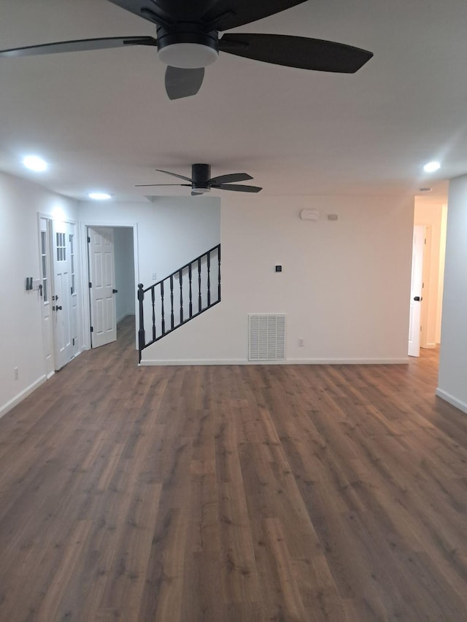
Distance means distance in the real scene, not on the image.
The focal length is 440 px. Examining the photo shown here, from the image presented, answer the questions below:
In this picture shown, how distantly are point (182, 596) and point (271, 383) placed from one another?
3594mm

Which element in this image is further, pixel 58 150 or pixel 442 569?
pixel 58 150

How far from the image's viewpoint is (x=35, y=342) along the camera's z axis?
5.29 meters

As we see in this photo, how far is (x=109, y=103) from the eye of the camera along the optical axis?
2.43m

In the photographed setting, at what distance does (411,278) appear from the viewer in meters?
6.69

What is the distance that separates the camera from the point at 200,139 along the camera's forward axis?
3.23 m

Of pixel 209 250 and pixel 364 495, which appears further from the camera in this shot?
pixel 209 250

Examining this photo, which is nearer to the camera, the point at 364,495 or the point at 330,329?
the point at 364,495

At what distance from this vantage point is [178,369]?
247 inches

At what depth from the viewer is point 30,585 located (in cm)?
216

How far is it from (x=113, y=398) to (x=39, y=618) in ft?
10.2

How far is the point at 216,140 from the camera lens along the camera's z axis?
324 centimetres

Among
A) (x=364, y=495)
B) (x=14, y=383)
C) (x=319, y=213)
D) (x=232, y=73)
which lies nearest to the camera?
(x=232, y=73)

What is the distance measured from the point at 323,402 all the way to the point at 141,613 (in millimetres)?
3262

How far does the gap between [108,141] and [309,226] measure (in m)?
3.71

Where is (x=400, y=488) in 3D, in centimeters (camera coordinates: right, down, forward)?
(117, 125, 308)

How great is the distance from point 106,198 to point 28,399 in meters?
3.23

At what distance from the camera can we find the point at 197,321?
6430mm

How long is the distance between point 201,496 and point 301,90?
255cm

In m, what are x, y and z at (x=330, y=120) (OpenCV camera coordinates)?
(0.60, -1.17, 2.70)

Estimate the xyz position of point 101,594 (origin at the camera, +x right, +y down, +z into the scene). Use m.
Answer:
(-0.64, 1.36, 2.11)

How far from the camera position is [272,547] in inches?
96.7

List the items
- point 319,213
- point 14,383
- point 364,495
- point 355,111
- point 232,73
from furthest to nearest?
1. point 319,213
2. point 14,383
3. point 364,495
4. point 355,111
5. point 232,73
